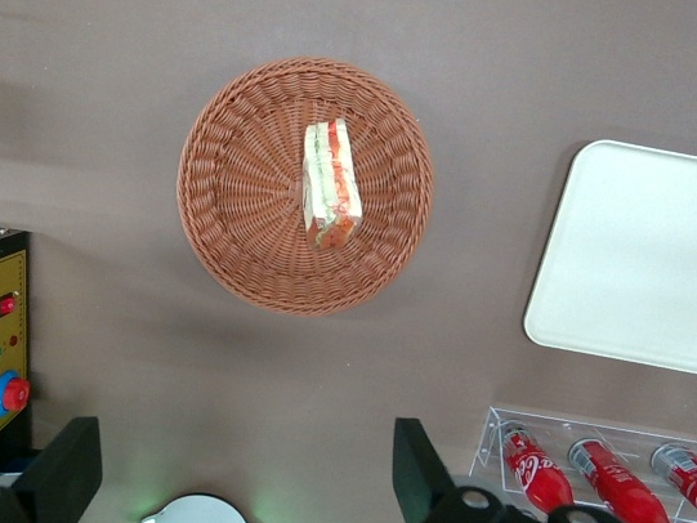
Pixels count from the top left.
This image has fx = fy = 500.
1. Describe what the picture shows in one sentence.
A view from above shows a packaged sandwich lying in a round woven basket, with a white tray and a clear container of red bottles off to the right.
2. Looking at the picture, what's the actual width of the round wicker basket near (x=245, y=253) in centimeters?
Measured across, the round wicker basket near (x=245, y=253) comes to 29.1 centimetres.
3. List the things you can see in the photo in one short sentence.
There is a wrapped sandwich, a round wicker basket, a white tray, red bottles in a clear container, a yellow box with red buttons, and black gripper fingers.
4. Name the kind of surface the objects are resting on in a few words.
A plain grey surface
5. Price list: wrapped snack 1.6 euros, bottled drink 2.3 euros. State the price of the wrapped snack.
1.6 euros
